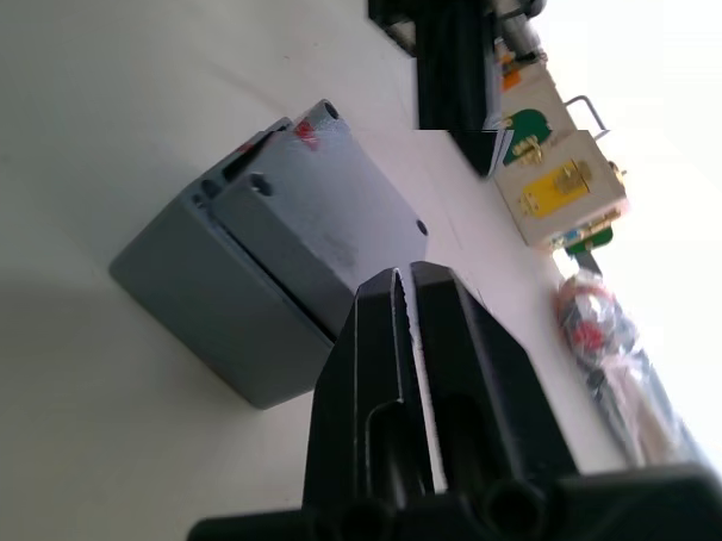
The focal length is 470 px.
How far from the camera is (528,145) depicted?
1.996 feet

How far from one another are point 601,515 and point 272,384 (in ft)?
0.358

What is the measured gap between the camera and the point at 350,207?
0.136 m

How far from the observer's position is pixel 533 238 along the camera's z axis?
0.592 meters

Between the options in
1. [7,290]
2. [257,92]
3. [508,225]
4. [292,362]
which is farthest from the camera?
[508,225]

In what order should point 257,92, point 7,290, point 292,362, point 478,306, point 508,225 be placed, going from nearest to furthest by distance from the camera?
1. point 478,306
2. point 7,290
3. point 292,362
4. point 257,92
5. point 508,225

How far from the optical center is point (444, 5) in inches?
6.63

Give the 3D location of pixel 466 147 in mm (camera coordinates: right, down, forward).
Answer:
(37, -44, 165)

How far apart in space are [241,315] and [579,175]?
55.2cm

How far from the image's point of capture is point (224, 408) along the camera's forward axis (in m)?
0.143

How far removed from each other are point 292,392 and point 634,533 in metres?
0.110

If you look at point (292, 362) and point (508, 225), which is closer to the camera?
point (292, 362)

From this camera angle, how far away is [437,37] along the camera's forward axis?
17.2cm

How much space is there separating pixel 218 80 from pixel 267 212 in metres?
0.125

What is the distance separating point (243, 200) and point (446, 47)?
0.106 metres

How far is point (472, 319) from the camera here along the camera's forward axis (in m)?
0.073

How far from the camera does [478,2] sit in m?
0.165

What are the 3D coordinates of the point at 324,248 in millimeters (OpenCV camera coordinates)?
(-9, -5, 117)

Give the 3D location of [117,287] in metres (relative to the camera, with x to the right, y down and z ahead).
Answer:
(-0.067, 0.005, 0.127)

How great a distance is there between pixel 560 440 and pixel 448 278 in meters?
0.035

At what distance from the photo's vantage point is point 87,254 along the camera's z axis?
0.123m

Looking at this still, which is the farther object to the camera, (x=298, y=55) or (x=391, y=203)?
(x=298, y=55)

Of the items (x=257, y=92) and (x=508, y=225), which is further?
(x=508, y=225)
